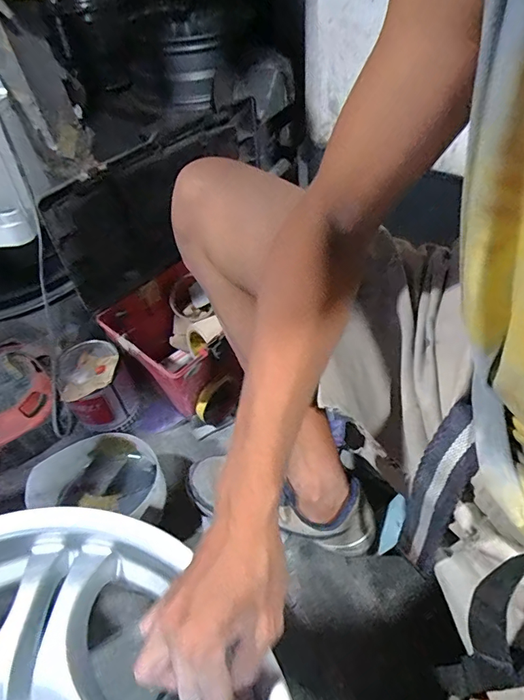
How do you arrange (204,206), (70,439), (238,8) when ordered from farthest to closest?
(238,8) > (70,439) > (204,206)

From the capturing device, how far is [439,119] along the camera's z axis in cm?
24.7

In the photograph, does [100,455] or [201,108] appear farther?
[201,108]

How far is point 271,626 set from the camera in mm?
304

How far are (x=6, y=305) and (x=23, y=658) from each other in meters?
0.72

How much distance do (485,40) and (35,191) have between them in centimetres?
53.6

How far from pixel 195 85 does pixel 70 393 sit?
93.7cm

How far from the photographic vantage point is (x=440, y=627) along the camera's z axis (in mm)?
537

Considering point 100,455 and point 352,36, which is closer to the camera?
point 352,36

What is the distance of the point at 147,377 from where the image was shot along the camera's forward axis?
795 millimetres

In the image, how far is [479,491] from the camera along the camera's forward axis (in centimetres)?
30.3

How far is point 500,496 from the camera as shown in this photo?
0.28 meters

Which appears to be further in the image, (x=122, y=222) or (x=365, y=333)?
(x=122, y=222)

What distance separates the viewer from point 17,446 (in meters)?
0.67

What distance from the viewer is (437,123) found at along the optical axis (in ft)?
0.82

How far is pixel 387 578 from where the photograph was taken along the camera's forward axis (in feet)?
1.87

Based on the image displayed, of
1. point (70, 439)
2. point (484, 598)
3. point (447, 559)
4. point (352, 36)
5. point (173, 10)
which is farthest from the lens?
point (173, 10)

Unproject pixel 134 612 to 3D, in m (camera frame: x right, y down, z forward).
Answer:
(-0.167, 0.344, 0.584)

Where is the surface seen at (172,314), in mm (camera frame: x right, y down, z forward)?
(-163, -64, 808)

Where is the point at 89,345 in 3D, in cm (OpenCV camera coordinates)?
(-27.1, -0.8, 69.8)

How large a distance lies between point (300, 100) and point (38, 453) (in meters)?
0.97

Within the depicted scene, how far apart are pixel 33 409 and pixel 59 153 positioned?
1.240 feet

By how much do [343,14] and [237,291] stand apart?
1.299 feet
